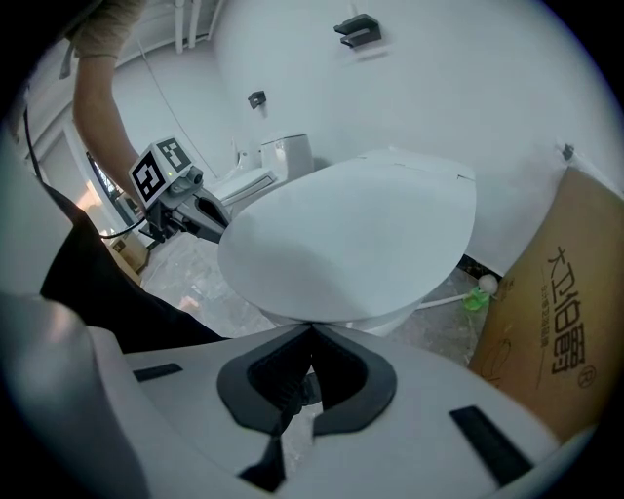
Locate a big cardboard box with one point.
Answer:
(546, 321)

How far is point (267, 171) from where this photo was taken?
76.2 centimetres

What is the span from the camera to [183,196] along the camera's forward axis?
0.173m

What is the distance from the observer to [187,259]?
1.152 metres

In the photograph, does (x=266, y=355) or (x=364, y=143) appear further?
(x=364, y=143)

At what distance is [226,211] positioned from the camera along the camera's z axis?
0.801 ft

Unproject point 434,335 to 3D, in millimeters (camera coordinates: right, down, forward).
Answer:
(474, 329, 430)

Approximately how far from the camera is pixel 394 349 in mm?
62

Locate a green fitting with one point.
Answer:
[476, 296]

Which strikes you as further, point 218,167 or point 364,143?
point 218,167

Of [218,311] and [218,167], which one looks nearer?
[218,311]

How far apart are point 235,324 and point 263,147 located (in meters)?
1.114

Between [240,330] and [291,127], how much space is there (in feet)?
4.738

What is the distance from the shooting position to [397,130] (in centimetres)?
49.5

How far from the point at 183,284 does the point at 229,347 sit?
51.91 inches

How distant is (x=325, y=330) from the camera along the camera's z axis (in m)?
0.094

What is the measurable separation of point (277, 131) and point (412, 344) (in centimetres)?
177.4

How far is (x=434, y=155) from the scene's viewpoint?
0.444 meters

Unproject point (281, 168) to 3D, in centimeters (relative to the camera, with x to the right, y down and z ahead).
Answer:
(-19.0, -50.5, 81.0)
